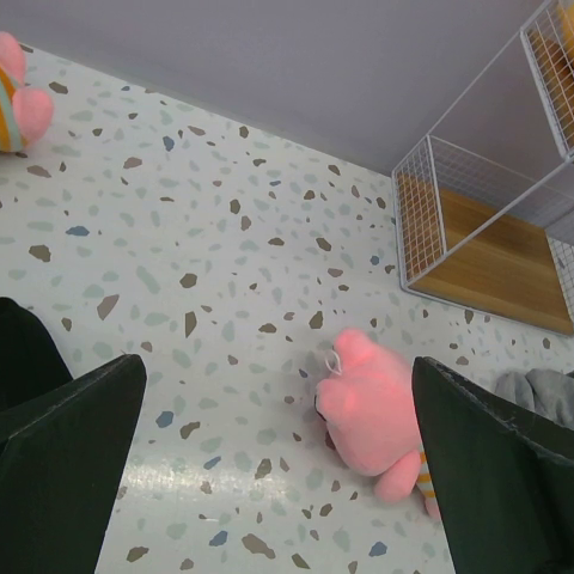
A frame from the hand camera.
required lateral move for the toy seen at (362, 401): Right
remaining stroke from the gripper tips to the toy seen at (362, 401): 4 inches
